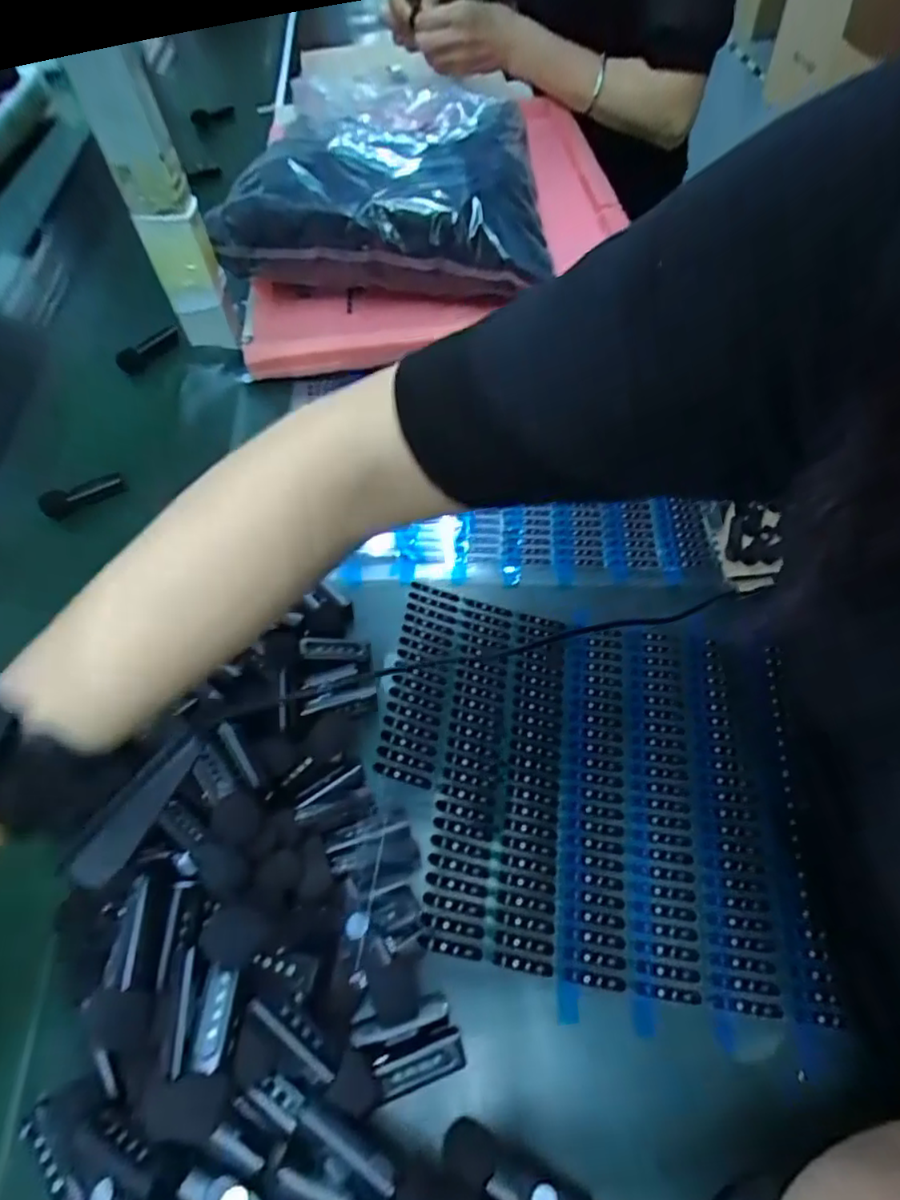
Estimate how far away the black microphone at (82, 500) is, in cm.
50.4
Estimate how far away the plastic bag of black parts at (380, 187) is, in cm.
56.2
